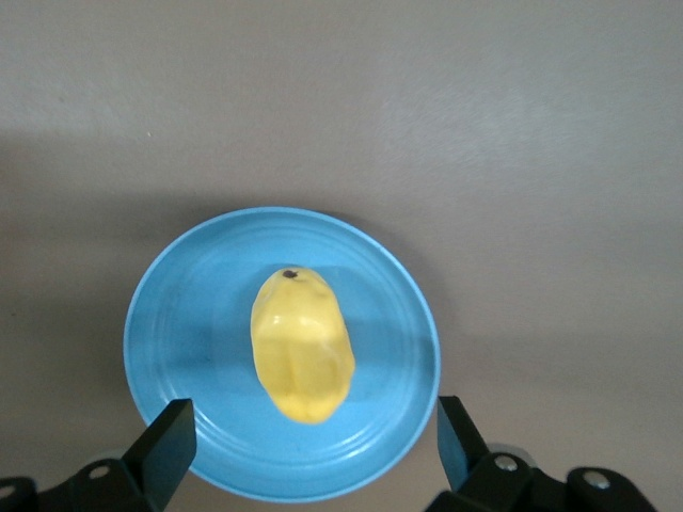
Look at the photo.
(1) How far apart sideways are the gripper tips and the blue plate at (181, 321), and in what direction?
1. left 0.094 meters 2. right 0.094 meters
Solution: 1
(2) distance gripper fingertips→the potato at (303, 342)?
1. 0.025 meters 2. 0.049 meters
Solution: 2
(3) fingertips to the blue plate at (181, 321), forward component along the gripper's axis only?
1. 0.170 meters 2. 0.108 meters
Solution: 2
